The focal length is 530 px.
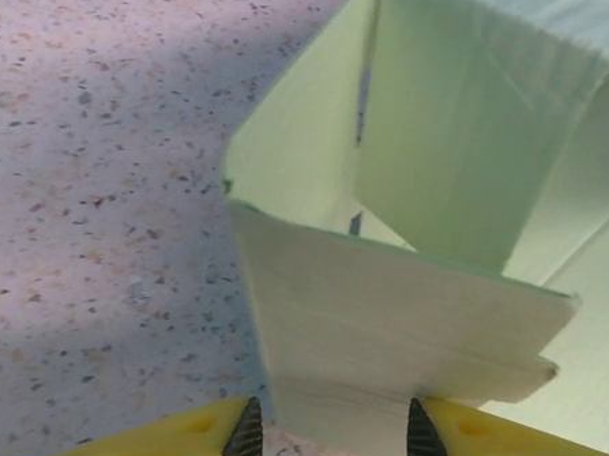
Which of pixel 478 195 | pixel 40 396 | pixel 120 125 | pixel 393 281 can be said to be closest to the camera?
pixel 393 281

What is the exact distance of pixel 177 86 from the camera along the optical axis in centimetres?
18.4

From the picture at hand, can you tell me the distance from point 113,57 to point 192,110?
0.034 m

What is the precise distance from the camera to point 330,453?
13.9 centimetres

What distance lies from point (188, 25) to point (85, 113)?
53 mm

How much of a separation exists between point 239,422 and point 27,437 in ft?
0.261

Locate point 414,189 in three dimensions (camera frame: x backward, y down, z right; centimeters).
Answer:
(-10.0, -0.7, 2.1)

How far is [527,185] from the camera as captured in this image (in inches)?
3.15

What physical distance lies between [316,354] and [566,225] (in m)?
0.131

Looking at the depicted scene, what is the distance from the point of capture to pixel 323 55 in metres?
0.079

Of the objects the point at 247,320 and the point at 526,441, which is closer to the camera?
the point at 526,441

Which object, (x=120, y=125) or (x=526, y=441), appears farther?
(x=120, y=125)

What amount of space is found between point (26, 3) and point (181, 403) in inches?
5.86

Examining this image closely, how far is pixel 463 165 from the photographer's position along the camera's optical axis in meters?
0.087

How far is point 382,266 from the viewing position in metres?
0.066

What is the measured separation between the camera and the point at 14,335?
139 mm

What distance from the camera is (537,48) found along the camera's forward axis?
0.068 meters

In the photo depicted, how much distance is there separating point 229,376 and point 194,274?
3.1 cm

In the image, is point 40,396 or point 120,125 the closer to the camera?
point 40,396

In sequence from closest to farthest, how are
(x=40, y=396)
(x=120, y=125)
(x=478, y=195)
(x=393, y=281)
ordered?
(x=393, y=281) → (x=478, y=195) → (x=40, y=396) → (x=120, y=125)

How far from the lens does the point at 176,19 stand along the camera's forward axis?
0.197 metres

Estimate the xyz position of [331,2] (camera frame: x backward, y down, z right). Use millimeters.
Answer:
(-217, -93, 11)

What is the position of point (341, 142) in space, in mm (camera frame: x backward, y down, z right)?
(-102, -16, 7)
